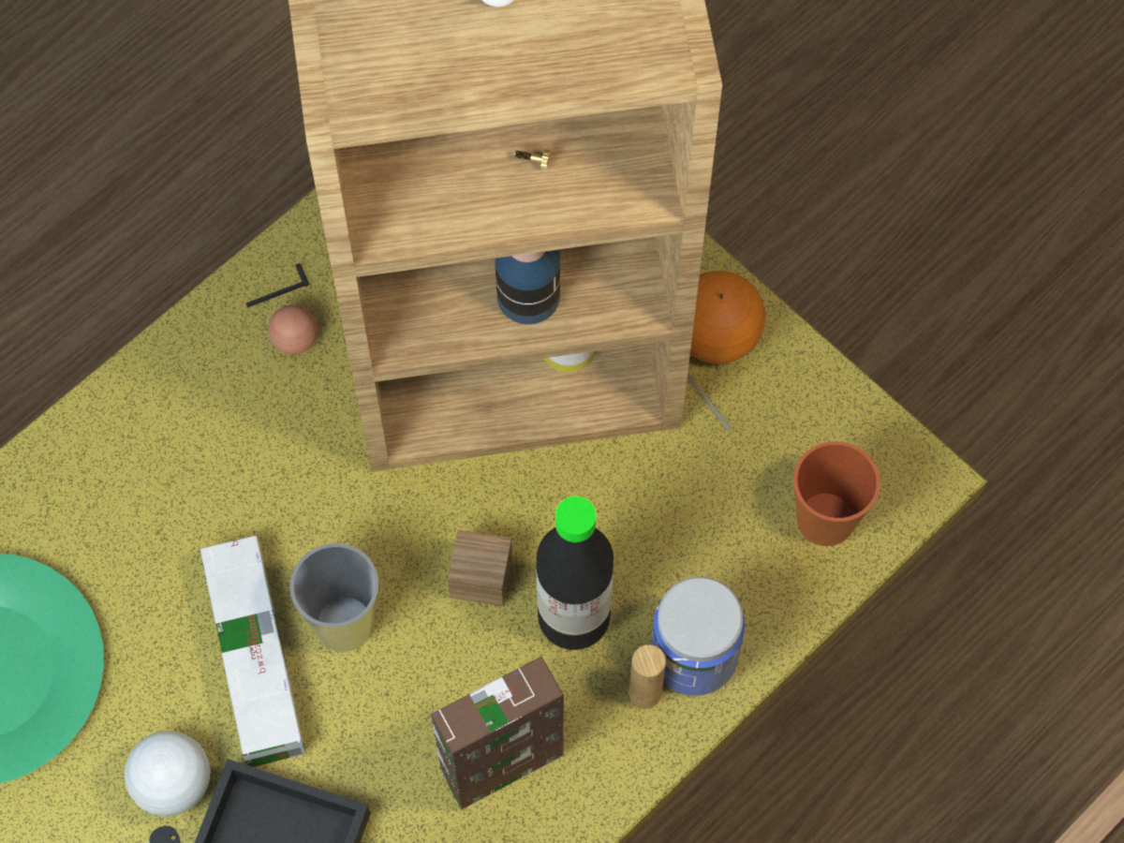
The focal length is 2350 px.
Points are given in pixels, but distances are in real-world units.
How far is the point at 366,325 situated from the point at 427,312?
0.049 m

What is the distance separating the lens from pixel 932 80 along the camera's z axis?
297.6 cm

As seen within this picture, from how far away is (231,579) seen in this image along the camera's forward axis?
1912mm

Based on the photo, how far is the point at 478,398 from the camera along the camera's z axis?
2000mm

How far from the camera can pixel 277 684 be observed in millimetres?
1877

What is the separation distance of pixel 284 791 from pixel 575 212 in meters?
0.539

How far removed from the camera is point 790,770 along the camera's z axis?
2621mm

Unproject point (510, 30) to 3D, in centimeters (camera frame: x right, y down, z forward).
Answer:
(-3.3, -25.2, 151.1)

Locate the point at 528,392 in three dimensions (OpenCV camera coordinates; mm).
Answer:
(-28, -24, 2002)

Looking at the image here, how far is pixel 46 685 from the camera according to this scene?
191.2 cm

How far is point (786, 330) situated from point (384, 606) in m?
0.426

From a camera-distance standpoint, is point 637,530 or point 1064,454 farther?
point 1064,454

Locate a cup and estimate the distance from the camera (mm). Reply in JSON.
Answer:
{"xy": [834, 491], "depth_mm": 1973}

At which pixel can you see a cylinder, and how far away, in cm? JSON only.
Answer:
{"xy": [646, 676], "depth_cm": 182.6}

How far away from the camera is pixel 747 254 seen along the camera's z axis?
9.440ft

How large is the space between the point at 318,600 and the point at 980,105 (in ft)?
4.528

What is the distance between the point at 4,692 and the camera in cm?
190.9

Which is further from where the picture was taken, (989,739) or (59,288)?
(59,288)

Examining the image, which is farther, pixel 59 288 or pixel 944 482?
pixel 59 288
